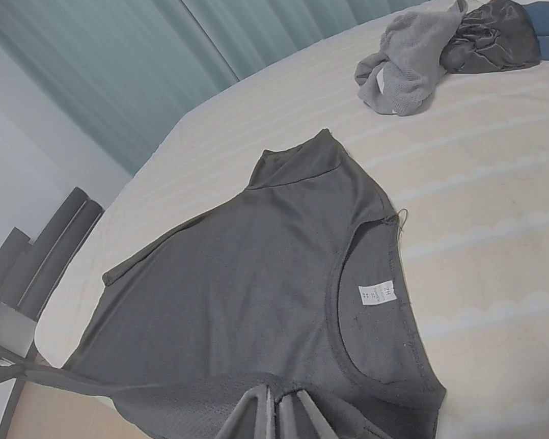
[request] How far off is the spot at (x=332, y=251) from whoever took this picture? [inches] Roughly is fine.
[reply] Somewhere near 11 inches.
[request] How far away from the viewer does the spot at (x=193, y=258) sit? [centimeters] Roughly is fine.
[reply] 41 centimeters from the camera.
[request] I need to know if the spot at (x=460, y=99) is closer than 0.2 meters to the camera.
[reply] No
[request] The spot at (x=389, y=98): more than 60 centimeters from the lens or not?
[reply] No
